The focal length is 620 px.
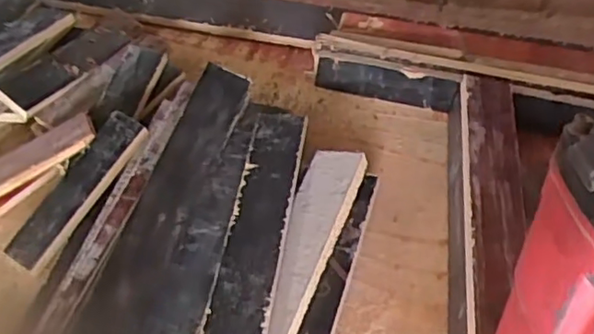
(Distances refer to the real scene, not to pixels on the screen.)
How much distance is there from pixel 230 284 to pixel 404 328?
0.482 feet

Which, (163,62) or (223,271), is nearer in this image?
(223,271)

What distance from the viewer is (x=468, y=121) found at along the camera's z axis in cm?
56.0

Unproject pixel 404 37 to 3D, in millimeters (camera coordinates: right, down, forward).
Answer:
(119, -142, 684)

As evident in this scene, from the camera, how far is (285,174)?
54.8 centimetres

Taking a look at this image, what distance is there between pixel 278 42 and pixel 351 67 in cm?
12.3

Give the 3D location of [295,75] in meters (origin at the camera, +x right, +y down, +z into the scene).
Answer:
(-0.002, -0.105, 0.716)

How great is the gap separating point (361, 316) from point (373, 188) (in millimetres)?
117

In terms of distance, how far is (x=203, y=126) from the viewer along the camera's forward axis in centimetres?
56.6

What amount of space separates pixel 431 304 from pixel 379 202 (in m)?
0.110

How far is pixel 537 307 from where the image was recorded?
26.1cm

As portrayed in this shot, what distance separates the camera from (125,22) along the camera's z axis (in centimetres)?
77.0

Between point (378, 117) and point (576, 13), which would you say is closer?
point (378, 117)

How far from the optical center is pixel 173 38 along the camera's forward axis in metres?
0.767

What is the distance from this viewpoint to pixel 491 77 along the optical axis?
0.629 meters

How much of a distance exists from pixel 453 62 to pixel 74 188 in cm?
39.4

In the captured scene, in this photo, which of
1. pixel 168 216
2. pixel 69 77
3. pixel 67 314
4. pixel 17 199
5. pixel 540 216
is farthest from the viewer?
pixel 69 77

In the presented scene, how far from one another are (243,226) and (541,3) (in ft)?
1.672

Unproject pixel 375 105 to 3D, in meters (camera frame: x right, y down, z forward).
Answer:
(0.085, -0.066, 0.673)

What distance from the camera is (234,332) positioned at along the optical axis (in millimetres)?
449

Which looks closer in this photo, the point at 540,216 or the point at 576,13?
the point at 540,216

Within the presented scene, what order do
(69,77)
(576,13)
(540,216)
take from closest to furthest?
(540,216) → (69,77) → (576,13)

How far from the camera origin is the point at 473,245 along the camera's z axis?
1.577 ft
